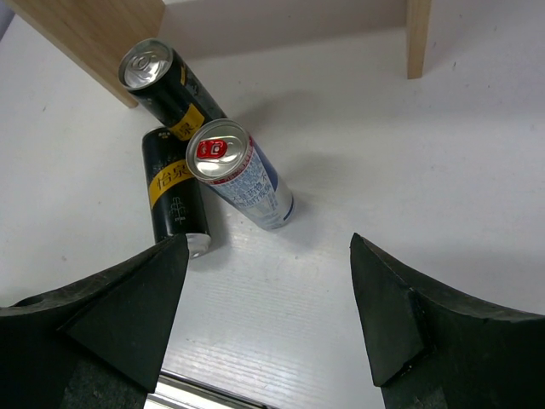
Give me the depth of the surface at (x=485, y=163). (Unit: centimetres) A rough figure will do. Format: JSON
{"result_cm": 32}
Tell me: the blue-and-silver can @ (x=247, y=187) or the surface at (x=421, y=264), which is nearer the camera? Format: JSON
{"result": "blue-and-silver can @ (x=247, y=187)"}
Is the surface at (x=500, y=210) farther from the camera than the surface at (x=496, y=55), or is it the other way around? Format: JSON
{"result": "surface at (x=496, y=55)"}
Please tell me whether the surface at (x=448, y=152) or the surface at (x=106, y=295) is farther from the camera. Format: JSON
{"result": "surface at (x=448, y=152)"}
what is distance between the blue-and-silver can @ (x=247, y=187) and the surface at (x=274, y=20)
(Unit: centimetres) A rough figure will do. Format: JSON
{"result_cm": 31}
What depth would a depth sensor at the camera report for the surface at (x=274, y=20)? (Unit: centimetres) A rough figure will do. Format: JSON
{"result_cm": 46}
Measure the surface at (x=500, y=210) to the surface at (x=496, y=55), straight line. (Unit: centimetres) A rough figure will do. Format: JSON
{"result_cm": 17}
